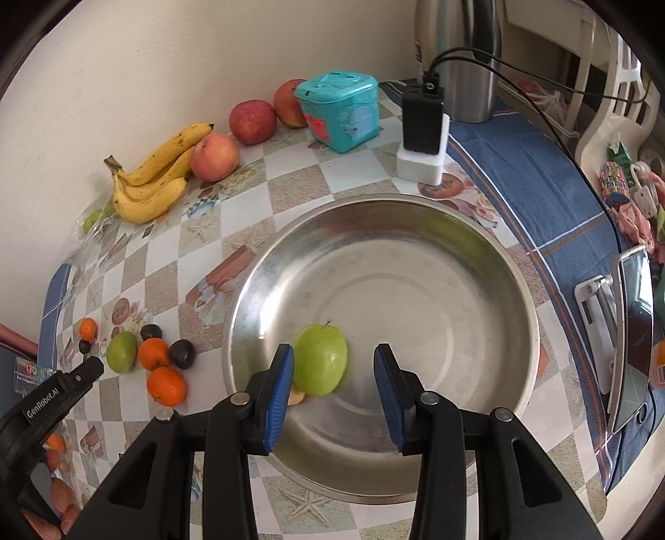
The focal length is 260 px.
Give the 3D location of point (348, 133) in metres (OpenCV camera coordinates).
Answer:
(0.020, -0.177, 0.258)

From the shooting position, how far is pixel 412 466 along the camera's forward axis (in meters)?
0.139

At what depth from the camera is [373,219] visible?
215 mm

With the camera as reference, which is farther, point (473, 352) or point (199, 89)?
point (199, 89)

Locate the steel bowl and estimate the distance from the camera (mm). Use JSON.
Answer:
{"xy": [477, 257], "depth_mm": 180}

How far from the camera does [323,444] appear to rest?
165 mm

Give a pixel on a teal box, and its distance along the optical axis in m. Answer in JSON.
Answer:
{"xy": [340, 110], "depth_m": 0.228}

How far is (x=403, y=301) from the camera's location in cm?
20.0

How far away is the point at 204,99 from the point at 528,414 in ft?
1.933

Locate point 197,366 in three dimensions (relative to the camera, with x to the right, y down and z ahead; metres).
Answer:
(-0.131, 0.079, 0.216)

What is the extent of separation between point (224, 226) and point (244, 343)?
0.503 feet

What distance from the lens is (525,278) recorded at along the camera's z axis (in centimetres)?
17.9

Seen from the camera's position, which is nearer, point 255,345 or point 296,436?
point 296,436

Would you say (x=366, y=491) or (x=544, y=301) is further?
(x=544, y=301)

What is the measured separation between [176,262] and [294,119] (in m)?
0.258

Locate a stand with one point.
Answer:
(594,332)

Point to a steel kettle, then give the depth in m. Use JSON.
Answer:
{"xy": [465, 89], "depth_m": 0.238}

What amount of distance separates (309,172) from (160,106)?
325mm

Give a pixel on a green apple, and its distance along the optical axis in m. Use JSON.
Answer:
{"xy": [322, 359], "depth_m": 0.160}

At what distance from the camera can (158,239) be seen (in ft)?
0.984

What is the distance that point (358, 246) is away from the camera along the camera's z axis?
22.5 cm

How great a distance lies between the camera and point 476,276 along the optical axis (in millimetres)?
184

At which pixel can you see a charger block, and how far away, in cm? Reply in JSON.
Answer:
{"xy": [421, 137], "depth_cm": 20.3}
